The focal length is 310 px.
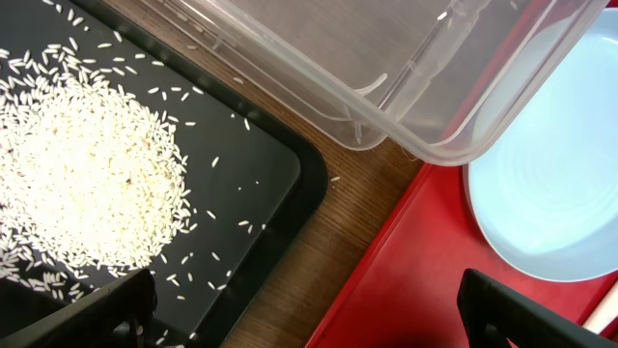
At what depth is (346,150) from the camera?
21.0 centimetres

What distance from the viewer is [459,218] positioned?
229 millimetres

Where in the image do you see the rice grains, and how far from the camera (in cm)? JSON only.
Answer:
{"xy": [87, 165], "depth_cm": 18.4}

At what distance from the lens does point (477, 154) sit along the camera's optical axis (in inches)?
4.23

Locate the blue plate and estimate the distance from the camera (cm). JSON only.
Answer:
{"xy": [554, 193], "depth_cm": 23.2}

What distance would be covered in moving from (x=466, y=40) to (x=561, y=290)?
0.709ft

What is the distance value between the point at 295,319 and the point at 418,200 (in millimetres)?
124

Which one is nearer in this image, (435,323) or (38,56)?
(38,56)

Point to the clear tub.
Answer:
(387, 87)

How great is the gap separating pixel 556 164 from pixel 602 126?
0.137 ft

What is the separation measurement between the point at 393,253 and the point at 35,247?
0.23 meters

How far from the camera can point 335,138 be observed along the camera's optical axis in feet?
0.68

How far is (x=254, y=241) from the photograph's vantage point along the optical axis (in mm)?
210

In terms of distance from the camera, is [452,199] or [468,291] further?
[452,199]

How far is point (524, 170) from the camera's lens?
0.23m

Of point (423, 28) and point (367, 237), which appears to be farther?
point (367, 237)

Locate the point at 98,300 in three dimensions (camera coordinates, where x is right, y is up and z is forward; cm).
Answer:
(-4.9, -2.9, 7.2)

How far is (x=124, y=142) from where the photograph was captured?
0.18 metres

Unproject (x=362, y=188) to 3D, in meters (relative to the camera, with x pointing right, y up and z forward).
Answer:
(0.036, -0.010, 0.216)

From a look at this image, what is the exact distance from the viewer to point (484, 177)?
0.22m
